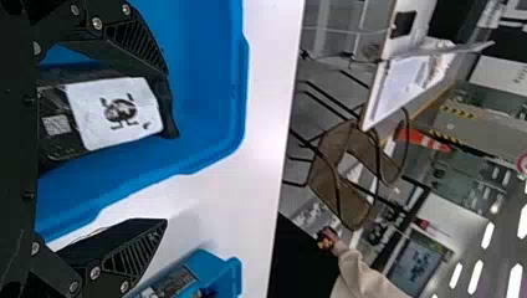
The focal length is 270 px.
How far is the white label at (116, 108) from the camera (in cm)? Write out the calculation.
True span ≈ 6.6 cm
Opposite edges: (75, 118), (156, 99)
Span in pixels = √((156 - 75)² + (118 - 99)²) = 83 px
Distance from the camera = focal length × true span / span in pixels = 270 × 6.6 / 83 = 21.5 cm
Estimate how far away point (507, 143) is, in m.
6.18
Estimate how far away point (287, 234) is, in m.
1.28
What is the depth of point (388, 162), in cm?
198.7
